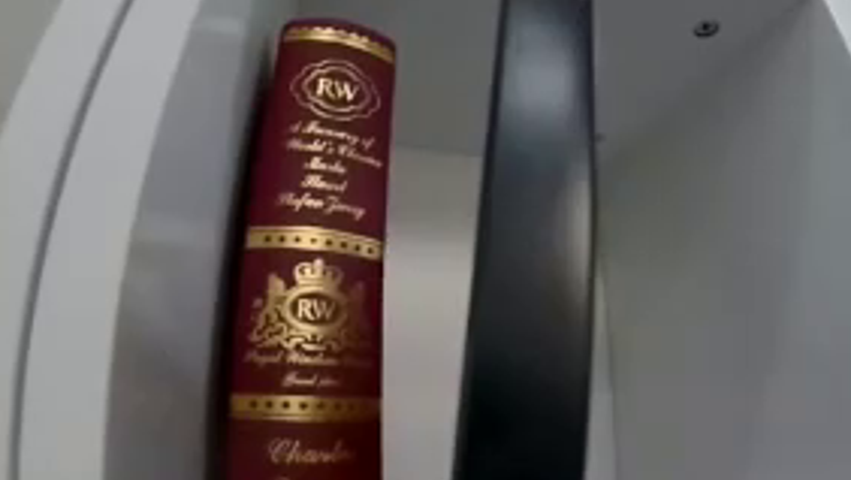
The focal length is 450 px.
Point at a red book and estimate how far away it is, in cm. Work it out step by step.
Location: (312, 276)
Edges: (234, 278), (382, 283)
Size in pixels = sqrt((382 - 234)**2 + (283 - 278)**2) = 148 px
True size ~ 4.3 cm
Depth = focal length * true size / size in pixels = 450 * 4.3 / 148 = 13.1 cm
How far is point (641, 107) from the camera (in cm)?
30.6
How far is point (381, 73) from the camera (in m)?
0.157
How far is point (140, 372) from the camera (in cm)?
6.9
